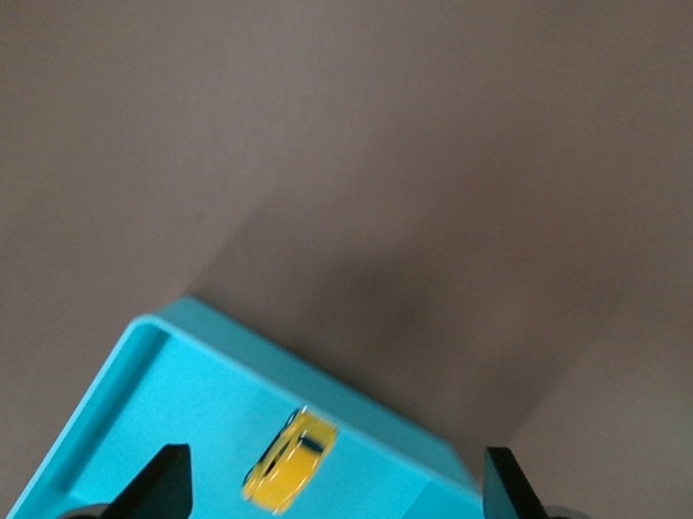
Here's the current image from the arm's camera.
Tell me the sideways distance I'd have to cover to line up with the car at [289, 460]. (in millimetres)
59mm left
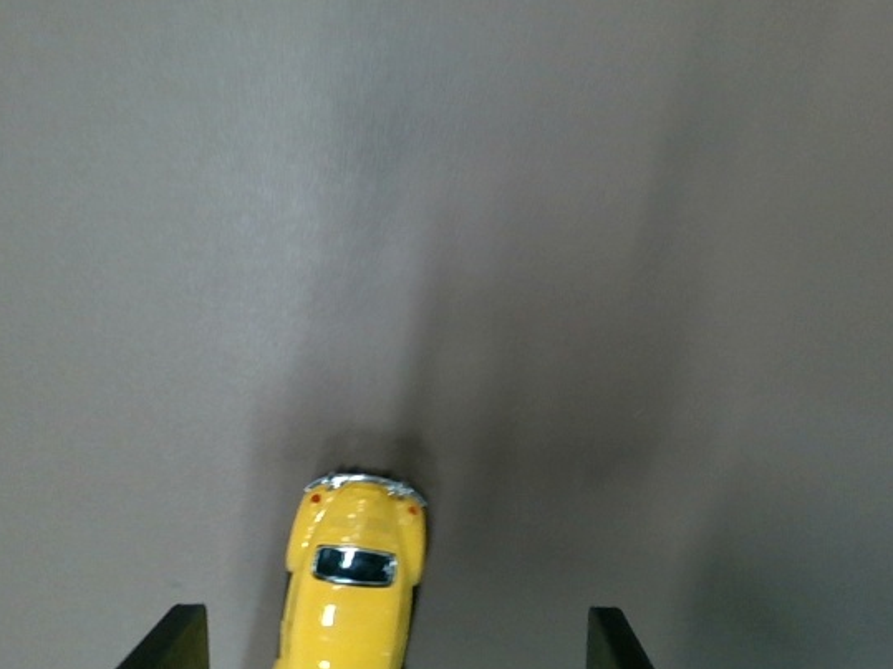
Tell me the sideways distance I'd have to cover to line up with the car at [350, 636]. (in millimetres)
18mm left
